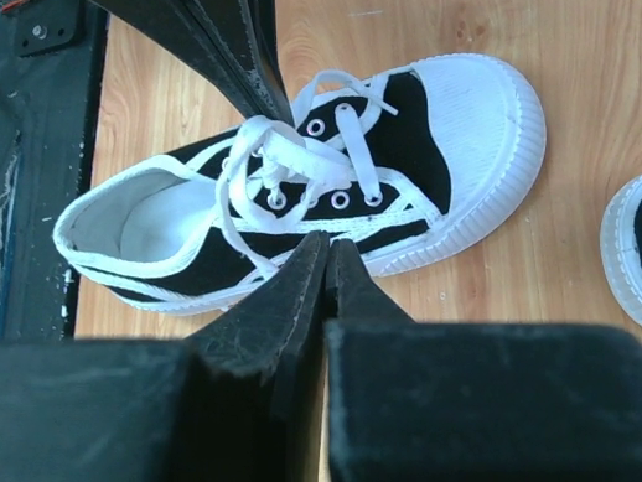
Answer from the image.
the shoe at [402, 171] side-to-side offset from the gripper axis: Right: 29 mm.
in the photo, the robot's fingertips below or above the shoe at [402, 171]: Below.
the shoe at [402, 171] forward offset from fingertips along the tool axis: 82 mm.
